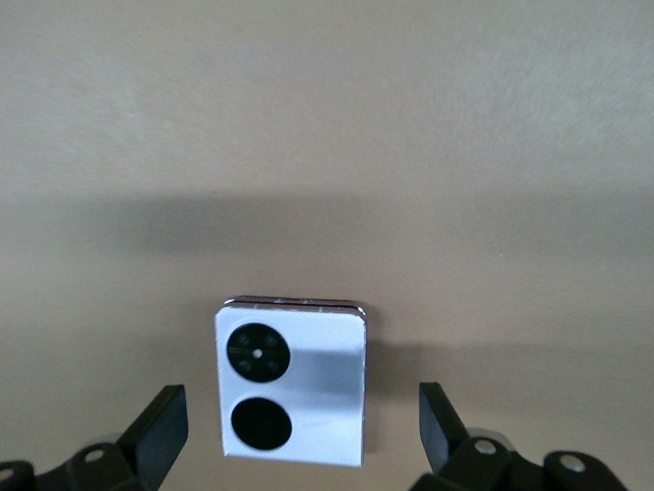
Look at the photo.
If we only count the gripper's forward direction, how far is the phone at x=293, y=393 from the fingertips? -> ~2.2 centimetres.
